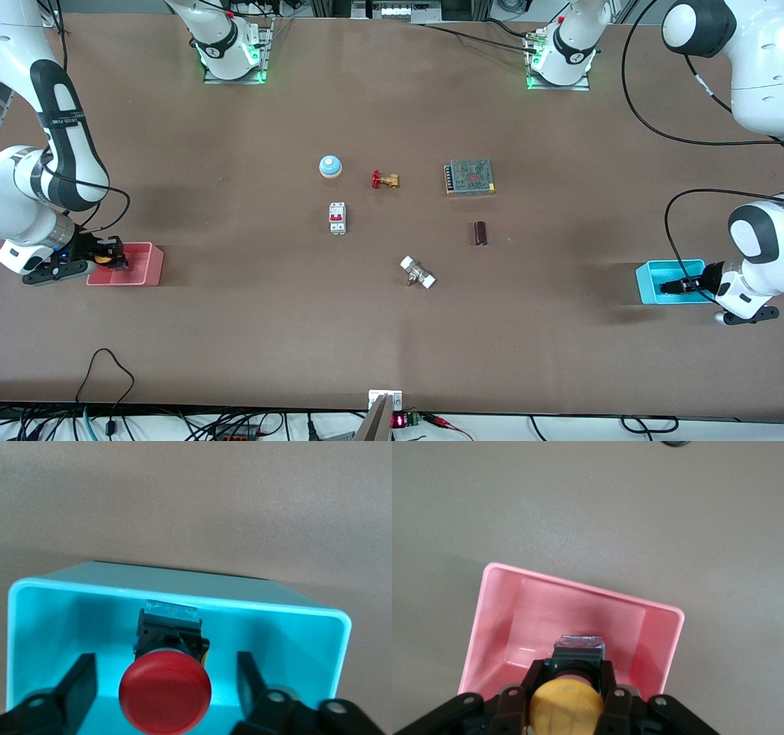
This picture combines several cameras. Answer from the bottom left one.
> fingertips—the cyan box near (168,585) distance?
Approx. 0.050 m.
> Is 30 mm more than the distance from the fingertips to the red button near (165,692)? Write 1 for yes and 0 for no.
0
